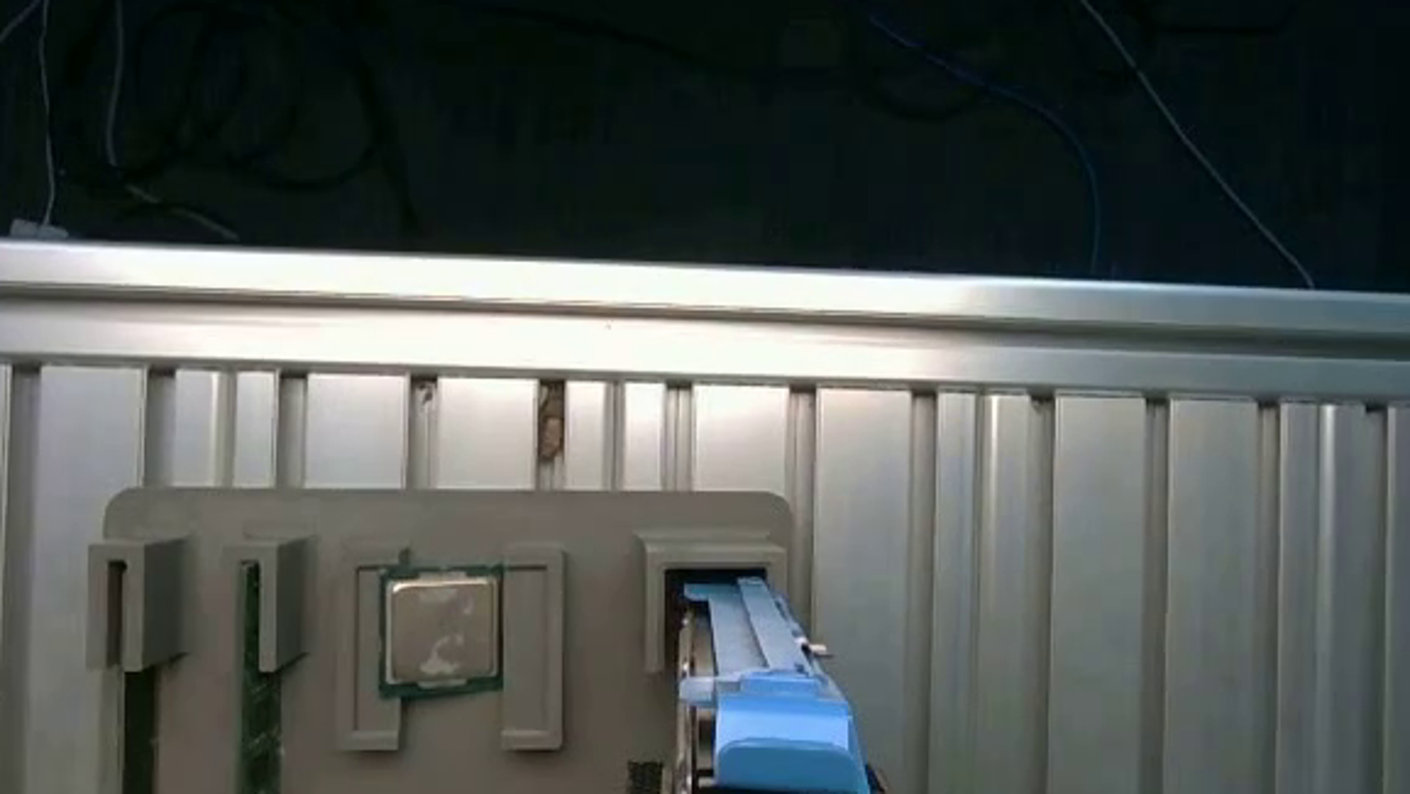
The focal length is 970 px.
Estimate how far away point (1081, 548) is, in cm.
32.3
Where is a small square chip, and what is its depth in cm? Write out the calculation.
Position in the image: (443, 614)
Edges: (439, 572), (439, 692)
Apparent span = 692 − 572 = 120 px
True span ≈ 3.6 cm
Depth = focal length × true span ÷ apparent span = 970 × 3.6 ÷ 120 = 29.1 cm
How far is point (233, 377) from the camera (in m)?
0.301
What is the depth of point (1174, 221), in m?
1.203
